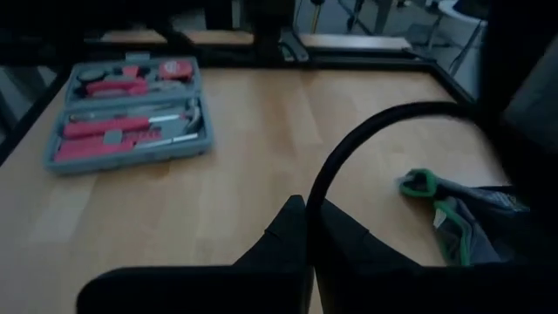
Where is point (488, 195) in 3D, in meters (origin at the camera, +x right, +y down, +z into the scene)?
(0.248, 0.044, 0.336)

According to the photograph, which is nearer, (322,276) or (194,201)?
(322,276)

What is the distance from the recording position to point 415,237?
1.097 feet

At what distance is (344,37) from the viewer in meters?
0.727

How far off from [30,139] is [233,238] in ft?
1.083

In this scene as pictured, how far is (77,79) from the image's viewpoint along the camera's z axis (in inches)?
18.63

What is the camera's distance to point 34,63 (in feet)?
1.717

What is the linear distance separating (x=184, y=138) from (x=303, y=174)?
0.560ft

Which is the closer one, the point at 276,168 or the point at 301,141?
the point at 276,168

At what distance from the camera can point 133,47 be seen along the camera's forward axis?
56.9 centimetres

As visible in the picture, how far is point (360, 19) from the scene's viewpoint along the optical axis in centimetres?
305.7

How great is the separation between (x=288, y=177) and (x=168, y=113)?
0.209 meters

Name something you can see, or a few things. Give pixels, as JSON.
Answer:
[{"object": "thin black cord", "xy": [357, 133]}]

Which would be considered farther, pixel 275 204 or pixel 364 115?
pixel 364 115

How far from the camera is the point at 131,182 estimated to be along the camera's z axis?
13.97 inches

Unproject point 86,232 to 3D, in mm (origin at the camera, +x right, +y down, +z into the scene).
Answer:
(-211, 79, 303)

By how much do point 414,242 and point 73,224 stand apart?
38.6 cm

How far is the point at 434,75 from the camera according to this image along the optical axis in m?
0.634
